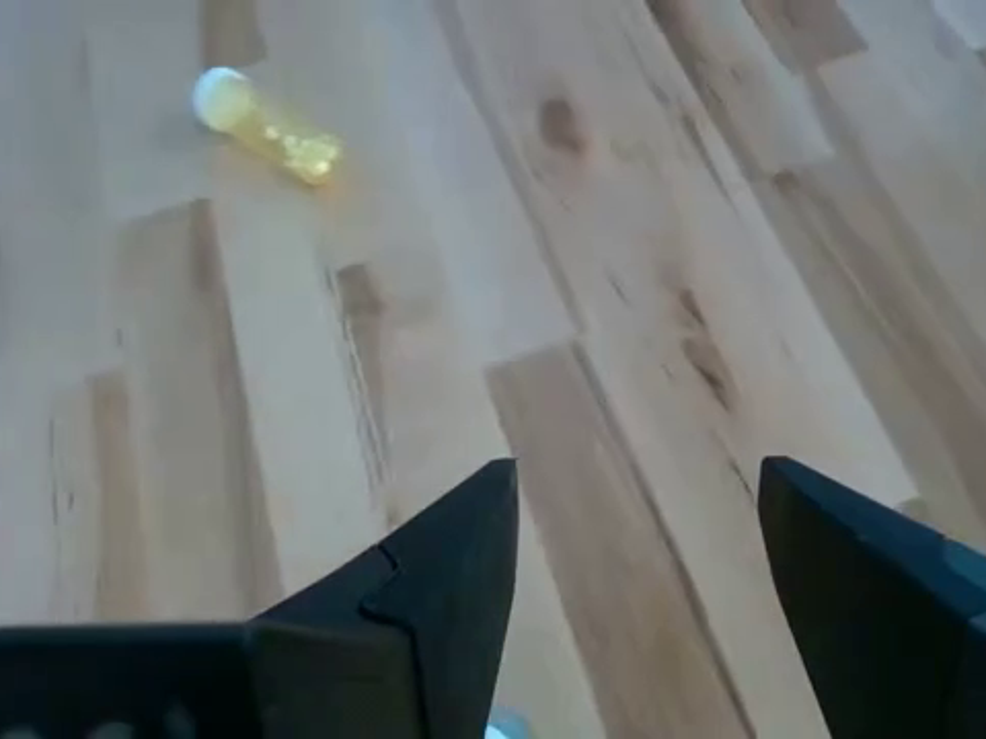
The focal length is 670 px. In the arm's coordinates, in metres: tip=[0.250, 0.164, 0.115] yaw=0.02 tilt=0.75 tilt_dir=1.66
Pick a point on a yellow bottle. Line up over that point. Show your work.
Yellow bottle: at (266, 128)
Going straight down, the gripper lands at: (642, 564)
Gap right in the image ≈ -0.164 m
Gap up in the image ≈ 0.189 m
Image right, in the arm's axes = (cos(yaw), sin(yaw)) = (cos(0.02), sin(0.02)) = (1.000, 0.020)
Image up, in the arm's axes = (-sin(yaw), cos(yaw)) = (-0.020, 1.000)
Move = gap right · image right + gap up · image up = -0.164 · (1.000, 0.020) + 0.189 · (-0.020, 1.000) = (-0.168, 0.186) m
Goal = tip + move = (0.250, 0.164) + (-0.168, 0.186) = (0.082, 0.350) m
Length of the move = √((-0.168)² + 0.186²) = 0.251 m
Lined up before moving (within 0.02 m)? 0.251 ≥ 0.02, so no
